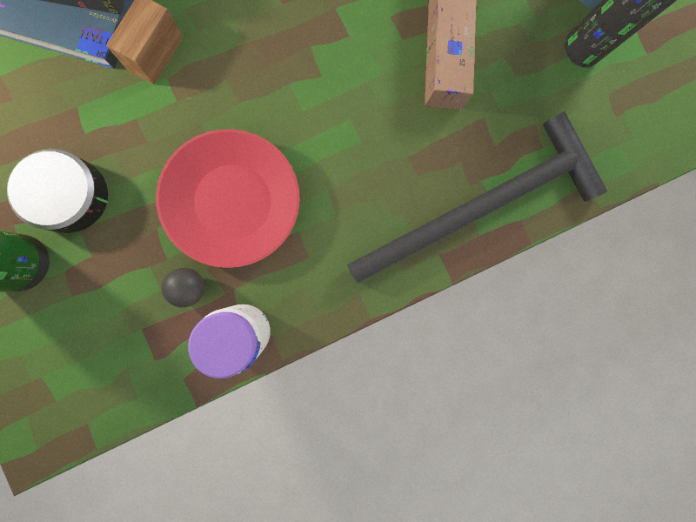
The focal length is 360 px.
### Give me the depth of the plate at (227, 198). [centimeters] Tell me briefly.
The z-distance from the camera to the plate at (227, 198) is 42.1cm.

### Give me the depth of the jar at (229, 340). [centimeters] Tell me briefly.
The z-distance from the camera to the jar at (229, 340) is 32.2cm.

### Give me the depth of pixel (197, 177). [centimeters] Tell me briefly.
The z-distance from the camera to pixel (197, 177) is 41.7cm.

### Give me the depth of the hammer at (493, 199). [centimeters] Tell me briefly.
The z-distance from the camera to the hammer at (493, 199) is 42.6cm.

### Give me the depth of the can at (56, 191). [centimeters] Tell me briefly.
The z-distance from the camera to the can at (56, 191) is 37.6cm.

